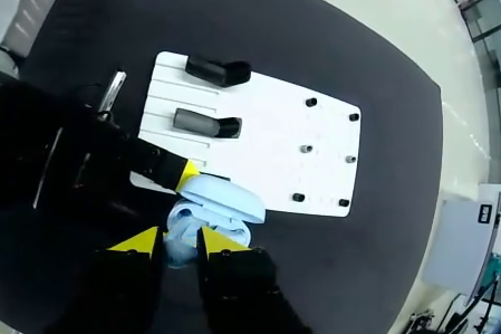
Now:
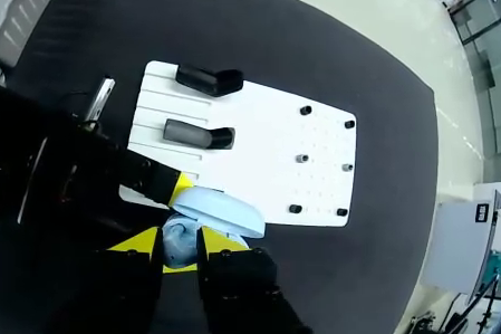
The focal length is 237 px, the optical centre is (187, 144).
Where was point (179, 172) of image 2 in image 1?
[186, 160]
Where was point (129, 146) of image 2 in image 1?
[140, 135]
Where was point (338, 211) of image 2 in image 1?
[340, 202]
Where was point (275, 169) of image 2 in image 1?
[279, 158]
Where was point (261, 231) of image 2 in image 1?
[262, 218]
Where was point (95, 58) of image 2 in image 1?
[106, 49]
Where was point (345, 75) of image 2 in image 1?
[351, 68]
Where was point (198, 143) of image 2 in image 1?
[206, 132]
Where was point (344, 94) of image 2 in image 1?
[349, 87]
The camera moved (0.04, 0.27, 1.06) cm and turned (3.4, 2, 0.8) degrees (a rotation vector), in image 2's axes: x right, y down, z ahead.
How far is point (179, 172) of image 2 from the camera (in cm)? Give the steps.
Match in image 1: (186, 160)
Lens distortion: small
Corrected for the turn = (186, 160) rotated by (-3.4, -2, -0.8) degrees = (178, 174)
Disparity in y = 174 - 172 = 2 px, too small to triangulate
Depth ≈ 12.5 cm
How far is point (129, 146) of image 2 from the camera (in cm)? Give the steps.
Match in image 1: (140, 135)
Lens distortion: small
Corrected for the turn = (140, 135) rotated by (-3.4, -2, -0.8) degrees = (131, 150)
Disparity in y = 150 - 146 = 4 px, too small to triangulate
Depth ≈ 24.2 cm
